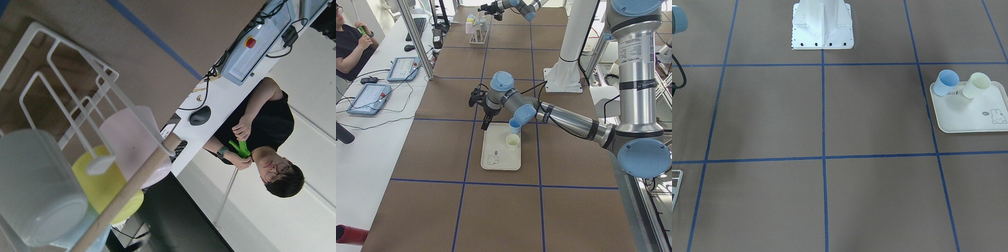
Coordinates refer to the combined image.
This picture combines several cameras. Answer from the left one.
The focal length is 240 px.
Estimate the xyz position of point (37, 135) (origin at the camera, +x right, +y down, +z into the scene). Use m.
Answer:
(-0.118, 0.009, 0.219)

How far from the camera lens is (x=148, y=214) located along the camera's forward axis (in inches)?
28.48

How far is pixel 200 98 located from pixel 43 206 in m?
0.717

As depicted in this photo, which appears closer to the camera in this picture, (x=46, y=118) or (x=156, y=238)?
(x=46, y=118)

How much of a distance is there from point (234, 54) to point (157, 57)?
41.4cm

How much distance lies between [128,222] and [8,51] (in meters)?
0.664

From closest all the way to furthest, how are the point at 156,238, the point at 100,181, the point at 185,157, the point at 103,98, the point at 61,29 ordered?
1. the point at 61,29
2. the point at 100,181
3. the point at 103,98
4. the point at 156,238
5. the point at 185,157

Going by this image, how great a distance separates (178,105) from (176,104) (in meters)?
0.010

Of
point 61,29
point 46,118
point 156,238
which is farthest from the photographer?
point 156,238

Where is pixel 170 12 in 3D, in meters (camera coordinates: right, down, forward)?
(0.002, -0.164, 0.352)

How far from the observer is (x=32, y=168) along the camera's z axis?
19.7 centimetres

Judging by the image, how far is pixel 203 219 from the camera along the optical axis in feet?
1.979

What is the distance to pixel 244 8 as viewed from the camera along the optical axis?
0.471m

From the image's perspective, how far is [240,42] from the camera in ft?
2.343

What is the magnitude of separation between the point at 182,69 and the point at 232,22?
13.3 cm

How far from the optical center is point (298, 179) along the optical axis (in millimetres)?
1186

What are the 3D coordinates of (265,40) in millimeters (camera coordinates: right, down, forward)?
(322, -283, 811)

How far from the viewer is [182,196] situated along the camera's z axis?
645 millimetres

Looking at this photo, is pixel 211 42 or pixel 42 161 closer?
pixel 42 161

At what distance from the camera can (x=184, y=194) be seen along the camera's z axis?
64.3 cm

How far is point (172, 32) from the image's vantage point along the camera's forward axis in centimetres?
38.4

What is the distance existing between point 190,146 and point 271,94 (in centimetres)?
46.8

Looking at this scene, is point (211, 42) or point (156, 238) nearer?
point (211, 42)
